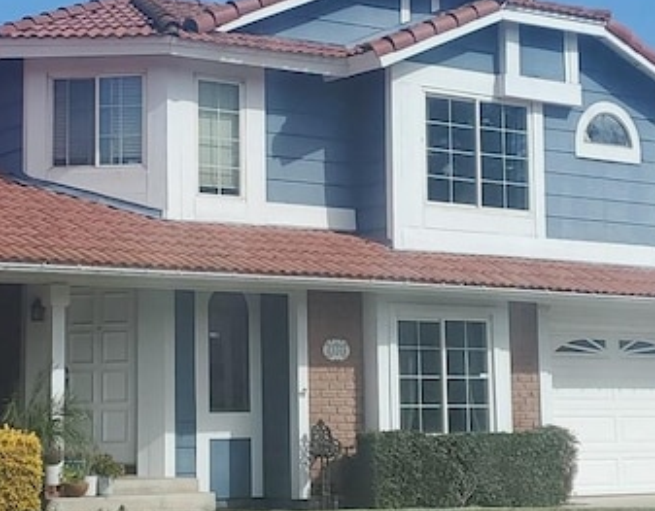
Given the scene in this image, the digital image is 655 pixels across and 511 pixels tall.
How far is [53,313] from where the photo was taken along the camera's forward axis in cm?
1505

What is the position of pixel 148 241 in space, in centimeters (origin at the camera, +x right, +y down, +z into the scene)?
(-200, -15, 1554)

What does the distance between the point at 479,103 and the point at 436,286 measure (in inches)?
123

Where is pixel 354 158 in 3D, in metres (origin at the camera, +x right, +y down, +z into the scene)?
(0.35, -1.27, 18.29)

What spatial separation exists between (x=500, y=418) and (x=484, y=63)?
471 centimetres

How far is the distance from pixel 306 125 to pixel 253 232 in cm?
177

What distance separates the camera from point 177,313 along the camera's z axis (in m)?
16.3

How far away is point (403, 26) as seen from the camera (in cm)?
1922

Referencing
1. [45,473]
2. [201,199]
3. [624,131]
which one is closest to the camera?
[45,473]

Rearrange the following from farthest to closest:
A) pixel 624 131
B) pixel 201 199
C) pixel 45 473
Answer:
pixel 624 131
pixel 201 199
pixel 45 473

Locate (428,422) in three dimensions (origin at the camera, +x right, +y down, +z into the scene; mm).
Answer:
(1258, 2082, 17359)

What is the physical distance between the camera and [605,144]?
19.9m

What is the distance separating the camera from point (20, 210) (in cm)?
1570

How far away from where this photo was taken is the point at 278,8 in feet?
59.4

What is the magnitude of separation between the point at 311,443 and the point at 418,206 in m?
3.52

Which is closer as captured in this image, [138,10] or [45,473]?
[45,473]

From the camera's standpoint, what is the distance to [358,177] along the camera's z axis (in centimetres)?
1824

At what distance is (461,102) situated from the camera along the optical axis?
18426 mm

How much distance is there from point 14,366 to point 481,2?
766 cm

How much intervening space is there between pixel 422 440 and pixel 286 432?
1.62m

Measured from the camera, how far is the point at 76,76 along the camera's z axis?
17047 mm

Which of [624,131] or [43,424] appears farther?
[624,131]

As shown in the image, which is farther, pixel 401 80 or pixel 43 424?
pixel 401 80
